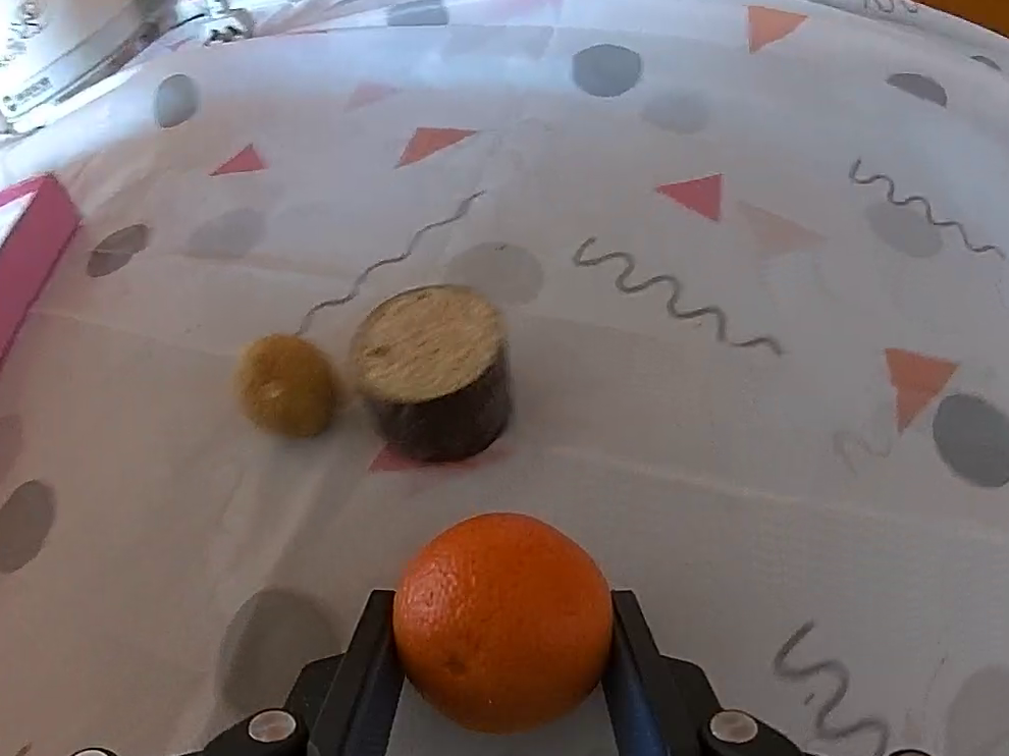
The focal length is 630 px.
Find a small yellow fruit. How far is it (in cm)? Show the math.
Position in the image: (284, 379)
Edges: (286, 335), (286, 436)
Span in the image = 436 - 335 = 101 px
Real span: about 2.4 cm
Depth = focal length * real span / span in the image = 630 * 2.4 / 101 = 15.0 cm
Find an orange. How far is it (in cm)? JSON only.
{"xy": [505, 623], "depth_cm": 9.4}
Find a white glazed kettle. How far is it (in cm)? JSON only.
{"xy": [46, 16], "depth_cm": 28.0}
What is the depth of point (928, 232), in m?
0.173
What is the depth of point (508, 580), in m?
0.096
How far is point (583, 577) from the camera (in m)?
0.101
